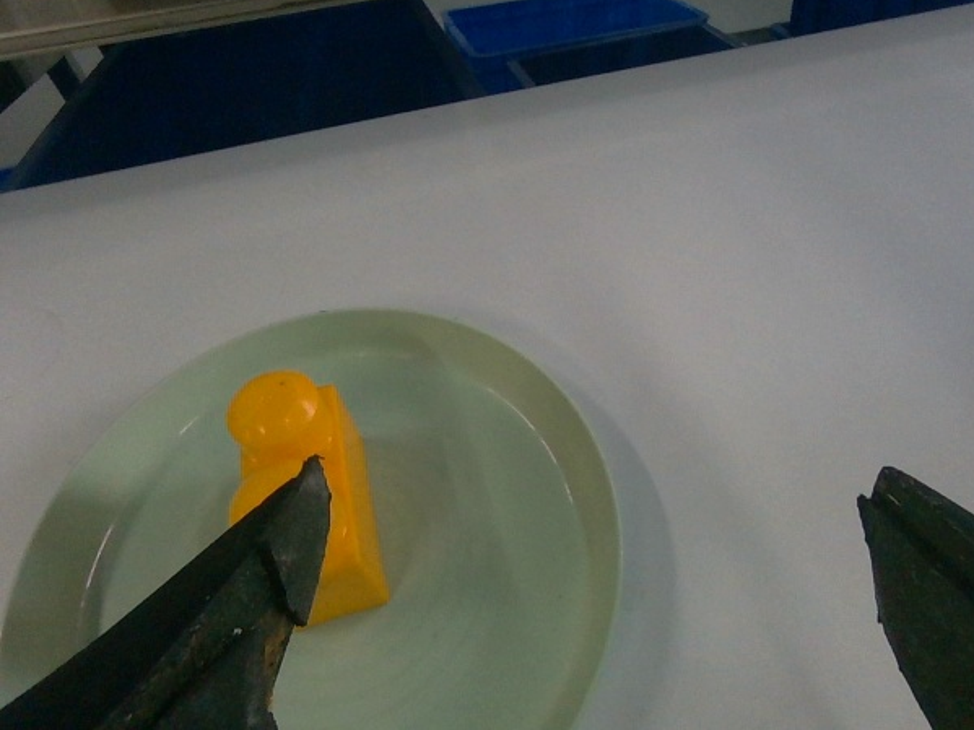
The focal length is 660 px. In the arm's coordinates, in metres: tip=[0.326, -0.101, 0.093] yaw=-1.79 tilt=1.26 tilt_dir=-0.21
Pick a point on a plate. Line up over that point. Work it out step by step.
Plate: at (504, 488)
Where the gripper would land: (586, 688)
Gap right in the picture: about -0.023 m
Gap up in the picture: about 0.068 m
Picture right, in the arm's axes = (cos(yaw), sin(yaw)) = (cos(-1.79), sin(-1.79)) = (-0.217, -0.976)
Picture up, in the arm's axes = (-sin(yaw), cos(yaw)) = (0.976, -0.217)
Move = gap right * picture right + gap up * picture up = -0.023 * (-0.217, -0.976) + 0.068 * (0.976, -0.217) = (0.071, 0.008) m
New position = tip + move = (0.326, -0.101) + (0.071, 0.008) = (0.397, -0.093) m
Length of the move = sqrt(0.071^2 + 0.008^2) = 0.071 m
Already lined up (within 0.02 m)? 0.071 >= 0.02, so no
